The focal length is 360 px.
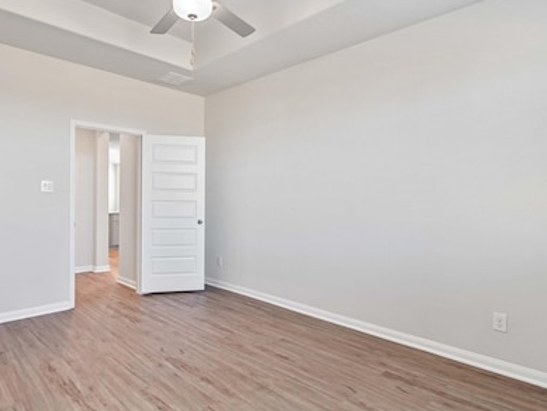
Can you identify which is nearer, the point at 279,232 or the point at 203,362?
the point at 203,362

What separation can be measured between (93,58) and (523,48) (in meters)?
3.81

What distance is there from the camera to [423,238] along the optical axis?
3196mm

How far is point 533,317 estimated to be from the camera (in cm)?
271

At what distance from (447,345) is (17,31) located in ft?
15.0

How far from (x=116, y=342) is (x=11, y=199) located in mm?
1814

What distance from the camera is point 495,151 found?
2.86m

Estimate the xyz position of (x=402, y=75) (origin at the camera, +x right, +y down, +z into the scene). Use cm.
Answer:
(111, -114, 330)

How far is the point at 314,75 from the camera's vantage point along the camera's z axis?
12.8ft

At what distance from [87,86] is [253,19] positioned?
6.71 ft

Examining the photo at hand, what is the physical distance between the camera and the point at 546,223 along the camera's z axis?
2679mm

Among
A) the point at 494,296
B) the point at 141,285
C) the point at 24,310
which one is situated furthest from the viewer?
the point at 141,285

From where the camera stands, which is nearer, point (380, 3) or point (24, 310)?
point (380, 3)

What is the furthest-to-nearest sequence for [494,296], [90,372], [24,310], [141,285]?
1. [141,285]
2. [24,310]
3. [494,296]
4. [90,372]

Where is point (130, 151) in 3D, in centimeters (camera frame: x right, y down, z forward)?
(-209, -78, 494)

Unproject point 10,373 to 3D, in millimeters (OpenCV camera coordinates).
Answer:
(-1856, 1185, 2312)

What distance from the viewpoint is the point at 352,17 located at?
119 inches

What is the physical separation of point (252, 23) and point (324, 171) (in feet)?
5.33

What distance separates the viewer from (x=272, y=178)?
4371mm

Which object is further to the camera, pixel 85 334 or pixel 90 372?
pixel 85 334

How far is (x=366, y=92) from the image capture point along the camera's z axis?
3.53 metres

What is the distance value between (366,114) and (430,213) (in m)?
1.09

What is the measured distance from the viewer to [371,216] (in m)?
3.51
